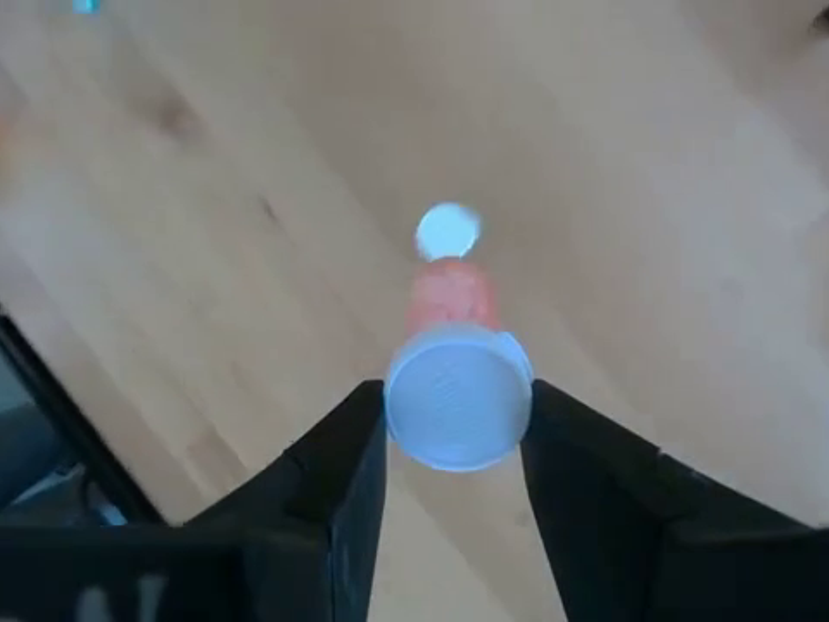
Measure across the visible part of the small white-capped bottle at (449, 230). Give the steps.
Real size ≈ 3.0 cm
Edge pixels: (414, 234), (481, 227)
Apparent size = √((481 − 414)² + (234 − 227)²) = 67 px
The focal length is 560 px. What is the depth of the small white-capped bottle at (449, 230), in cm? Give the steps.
Depth = focal length × real size / apparent size = 560 × 3.0 / 67 = 25.1 cm
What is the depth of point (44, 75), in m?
0.379
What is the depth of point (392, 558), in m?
0.362
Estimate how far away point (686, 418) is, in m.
0.292
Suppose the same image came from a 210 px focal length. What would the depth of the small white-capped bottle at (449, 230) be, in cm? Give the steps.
Depth = focal length × real size / apparent size = 210 × 3.0 / 67 = 9.4 cm
